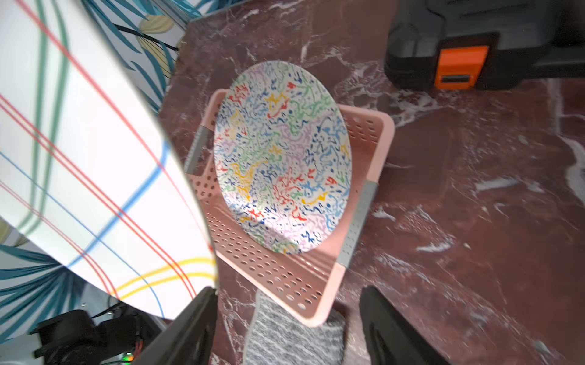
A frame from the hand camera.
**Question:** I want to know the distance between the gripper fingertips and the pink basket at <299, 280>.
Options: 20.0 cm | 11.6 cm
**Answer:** 20.0 cm

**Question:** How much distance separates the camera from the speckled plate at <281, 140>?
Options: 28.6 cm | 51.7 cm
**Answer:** 28.6 cm

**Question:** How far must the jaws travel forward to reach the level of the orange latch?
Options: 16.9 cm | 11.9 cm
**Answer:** 16.9 cm

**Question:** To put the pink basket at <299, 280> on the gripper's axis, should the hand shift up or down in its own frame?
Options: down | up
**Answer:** down

